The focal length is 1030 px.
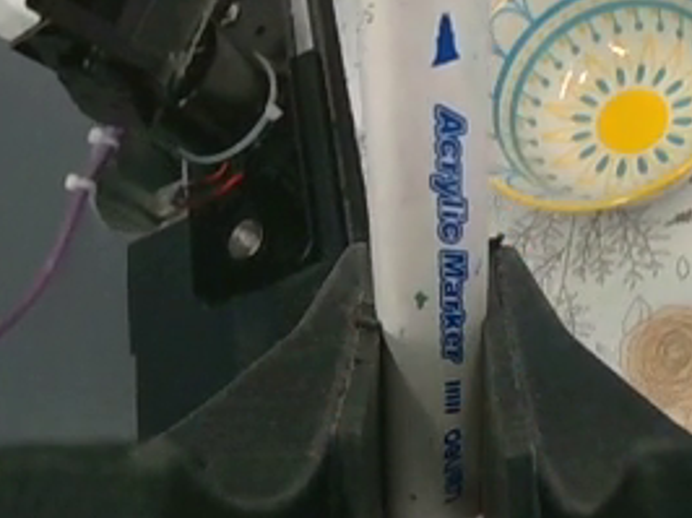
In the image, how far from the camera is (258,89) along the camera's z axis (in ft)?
1.684

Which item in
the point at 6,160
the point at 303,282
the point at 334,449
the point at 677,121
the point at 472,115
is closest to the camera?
the point at 334,449

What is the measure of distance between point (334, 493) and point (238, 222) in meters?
0.455

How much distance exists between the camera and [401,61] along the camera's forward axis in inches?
3.69

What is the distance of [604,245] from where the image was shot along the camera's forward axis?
1.364 feet

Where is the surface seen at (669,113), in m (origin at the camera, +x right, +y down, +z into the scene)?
(0.134, -0.060, 0.410)

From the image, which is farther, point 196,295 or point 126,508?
point 196,295

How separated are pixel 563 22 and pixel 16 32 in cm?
22.9

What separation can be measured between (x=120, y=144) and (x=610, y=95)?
0.288 meters

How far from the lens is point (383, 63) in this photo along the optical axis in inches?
3.73

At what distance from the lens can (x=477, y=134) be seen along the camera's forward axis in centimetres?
10.0

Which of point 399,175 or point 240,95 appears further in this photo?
point 240,95

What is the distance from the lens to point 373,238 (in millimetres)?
108

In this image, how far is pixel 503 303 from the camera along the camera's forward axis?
11.4 cm

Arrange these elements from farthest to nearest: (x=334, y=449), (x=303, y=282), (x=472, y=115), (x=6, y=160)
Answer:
1. (x=6, y=160)
2. (x=303, y=282)
3. (x=472, y=115)
4. (x=334, y=449)

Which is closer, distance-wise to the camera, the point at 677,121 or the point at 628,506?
the point at 628,506

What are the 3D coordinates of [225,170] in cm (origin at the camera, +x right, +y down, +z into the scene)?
(-6.1, -4.6, 53.4)

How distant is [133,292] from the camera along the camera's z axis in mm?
546

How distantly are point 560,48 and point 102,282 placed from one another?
0.275 m

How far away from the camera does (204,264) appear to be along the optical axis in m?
0.522

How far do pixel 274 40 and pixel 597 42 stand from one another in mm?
195

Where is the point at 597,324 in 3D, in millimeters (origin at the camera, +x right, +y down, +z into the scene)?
(100, 26, 406)

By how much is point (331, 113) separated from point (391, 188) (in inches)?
16.73
